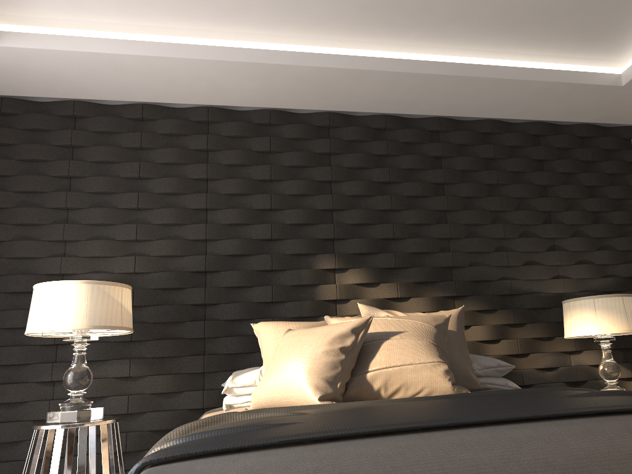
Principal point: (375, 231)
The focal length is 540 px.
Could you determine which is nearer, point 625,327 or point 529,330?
point 625,327

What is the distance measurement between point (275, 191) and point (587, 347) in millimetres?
2368

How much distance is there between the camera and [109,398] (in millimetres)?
3033

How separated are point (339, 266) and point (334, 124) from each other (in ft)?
3.25

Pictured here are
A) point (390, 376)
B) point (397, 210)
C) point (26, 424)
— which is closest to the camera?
point (390, 376)

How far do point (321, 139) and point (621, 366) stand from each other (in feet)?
8.44

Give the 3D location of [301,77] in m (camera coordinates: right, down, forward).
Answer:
(-0.45, -0.94, 3.30)

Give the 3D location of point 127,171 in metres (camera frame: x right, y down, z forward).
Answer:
(-1.53, -0.37, 3.36)

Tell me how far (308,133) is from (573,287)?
212cm

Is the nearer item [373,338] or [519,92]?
[373,338]

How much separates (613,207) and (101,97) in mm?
3614

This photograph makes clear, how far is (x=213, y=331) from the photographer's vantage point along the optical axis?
3.23 meters

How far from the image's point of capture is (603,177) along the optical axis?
4097mm

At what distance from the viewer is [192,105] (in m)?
3.63

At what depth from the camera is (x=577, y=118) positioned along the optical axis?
409 cm

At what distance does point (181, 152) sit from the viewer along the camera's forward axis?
136 inches

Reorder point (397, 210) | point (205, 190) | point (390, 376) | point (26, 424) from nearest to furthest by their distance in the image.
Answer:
point (390, 376)
point (26, 424)
point (205, 190)
point (397, 210)

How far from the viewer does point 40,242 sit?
10.3ft

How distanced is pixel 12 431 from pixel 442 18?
3.25m

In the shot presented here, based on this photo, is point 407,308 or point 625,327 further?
point 407,308

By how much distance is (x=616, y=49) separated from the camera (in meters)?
3.53

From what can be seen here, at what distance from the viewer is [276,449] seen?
136 centimetres

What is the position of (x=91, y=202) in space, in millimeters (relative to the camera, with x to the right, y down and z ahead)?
(-1719, -178, 3279)
